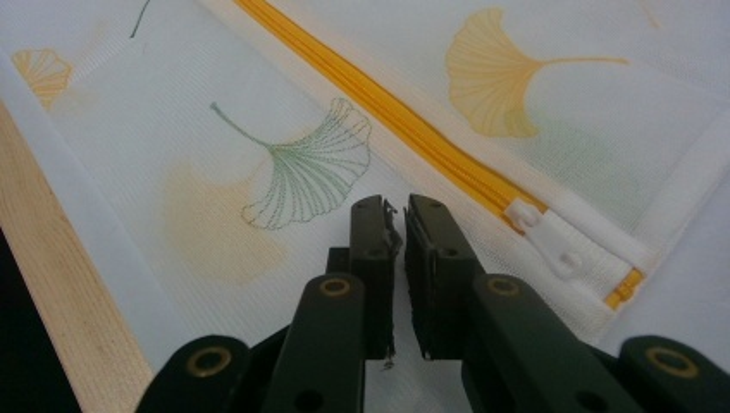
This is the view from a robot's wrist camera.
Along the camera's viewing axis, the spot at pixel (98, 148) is 5.6in out.
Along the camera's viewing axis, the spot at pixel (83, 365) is 5.0in out.
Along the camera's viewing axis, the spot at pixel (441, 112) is 5.0in out.
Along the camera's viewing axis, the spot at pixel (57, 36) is 6.7in out.
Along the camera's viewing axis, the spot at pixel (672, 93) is 4.8in out.
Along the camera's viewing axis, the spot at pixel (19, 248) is 5.9in out.
